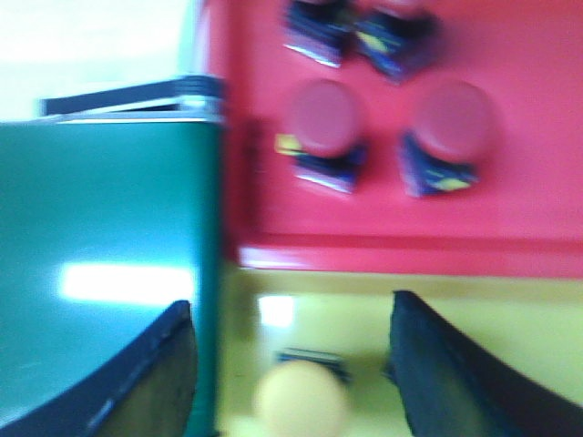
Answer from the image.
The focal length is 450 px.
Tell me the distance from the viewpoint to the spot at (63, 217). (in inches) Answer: 8.7 inches
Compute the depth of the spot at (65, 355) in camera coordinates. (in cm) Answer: 21.0 centimeters
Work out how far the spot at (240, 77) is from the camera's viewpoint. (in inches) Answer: 11.6 inches
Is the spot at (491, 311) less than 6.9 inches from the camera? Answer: nope
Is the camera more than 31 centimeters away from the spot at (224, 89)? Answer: nope
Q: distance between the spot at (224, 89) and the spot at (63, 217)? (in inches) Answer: 4.0 inches
